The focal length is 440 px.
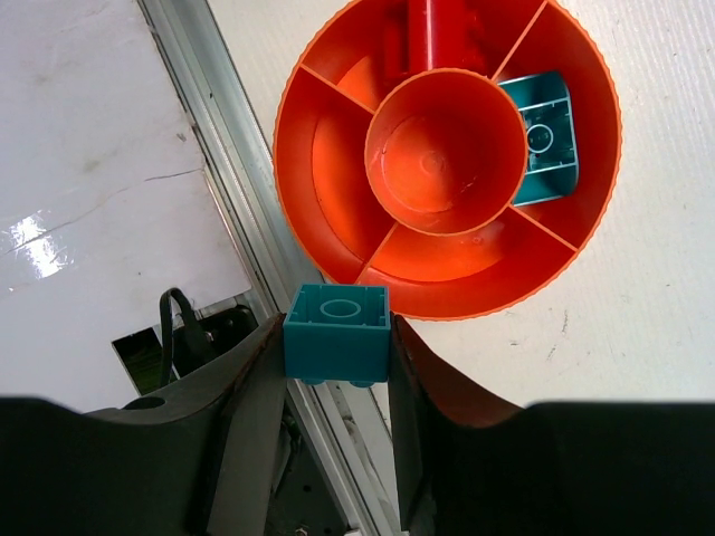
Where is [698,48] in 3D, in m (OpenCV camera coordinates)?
(0.196, -0.130, 0.250)

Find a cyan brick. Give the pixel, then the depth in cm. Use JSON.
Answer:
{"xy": [337, 331], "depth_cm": 13.1}

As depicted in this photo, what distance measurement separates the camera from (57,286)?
327 mm

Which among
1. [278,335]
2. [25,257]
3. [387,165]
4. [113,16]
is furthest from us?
[25,257]

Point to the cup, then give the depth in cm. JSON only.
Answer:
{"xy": [446, 151], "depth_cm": 25.1}

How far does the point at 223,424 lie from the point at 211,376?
0.020 m

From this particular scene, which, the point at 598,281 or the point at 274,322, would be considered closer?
the point at 274,322

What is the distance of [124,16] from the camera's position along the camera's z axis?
0.911 ft

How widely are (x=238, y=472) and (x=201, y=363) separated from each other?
0.261m

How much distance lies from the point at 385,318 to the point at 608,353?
0.746 ft

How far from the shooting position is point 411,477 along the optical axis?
0.082m

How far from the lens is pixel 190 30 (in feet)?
0.923

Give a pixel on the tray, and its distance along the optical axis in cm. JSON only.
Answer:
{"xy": [335, 179], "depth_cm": 25.1}

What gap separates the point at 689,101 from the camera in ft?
0.839

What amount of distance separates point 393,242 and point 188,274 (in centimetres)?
15.6

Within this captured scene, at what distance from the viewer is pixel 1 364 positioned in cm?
34.9

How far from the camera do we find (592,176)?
0.198m

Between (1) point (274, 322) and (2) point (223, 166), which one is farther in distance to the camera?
(2) point (223, 166)

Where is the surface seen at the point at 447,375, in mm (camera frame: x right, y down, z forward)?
(19, 21, 91)

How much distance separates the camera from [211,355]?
32.0 centimetres
